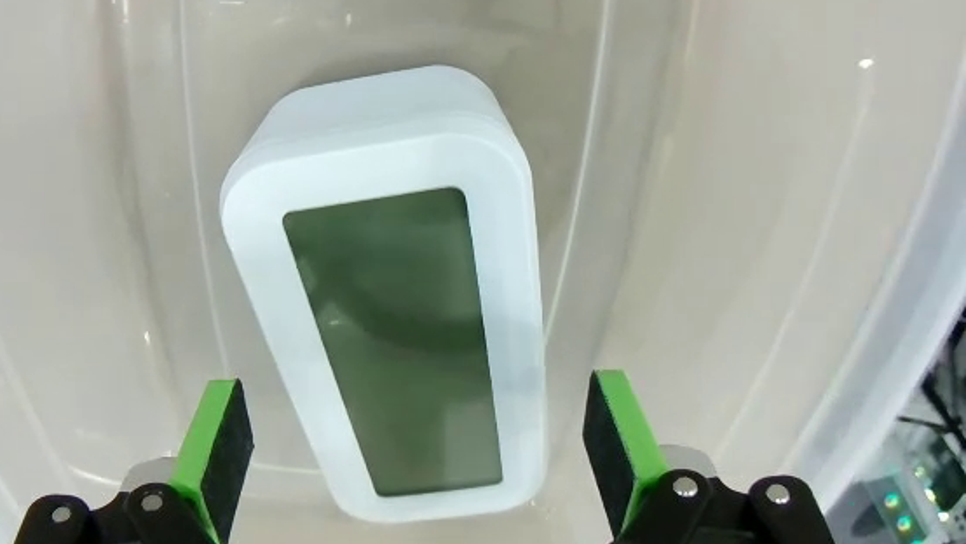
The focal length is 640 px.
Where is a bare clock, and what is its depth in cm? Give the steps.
Position in the image: (387, 295)
Opposite edges: (259, 322), (538, 276)
Apparent size = sqrt((538 - 259)^2 + (322 - 276)^2) = 283 px
Actual size: about 6.8 cm
Distance from the camera = focal length * actual size / apparent size = 640 * 6.8 / 283 = 15.4 cm
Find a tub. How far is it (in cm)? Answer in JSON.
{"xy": [757, 304], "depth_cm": 19.8}
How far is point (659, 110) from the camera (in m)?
0.17
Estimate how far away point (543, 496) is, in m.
0.26
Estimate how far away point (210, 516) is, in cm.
10.2
